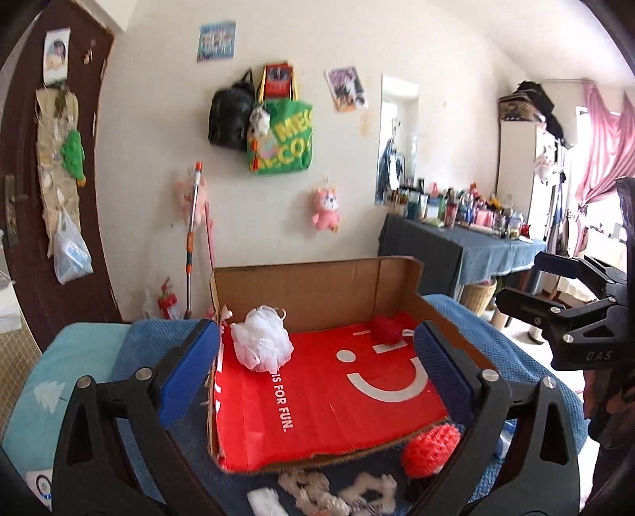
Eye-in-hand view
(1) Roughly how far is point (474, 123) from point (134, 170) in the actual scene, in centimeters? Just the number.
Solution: 242
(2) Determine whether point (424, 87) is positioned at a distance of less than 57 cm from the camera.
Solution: No.
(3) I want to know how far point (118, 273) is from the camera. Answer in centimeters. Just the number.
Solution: 117
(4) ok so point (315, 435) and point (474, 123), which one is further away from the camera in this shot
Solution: point (474, 123)
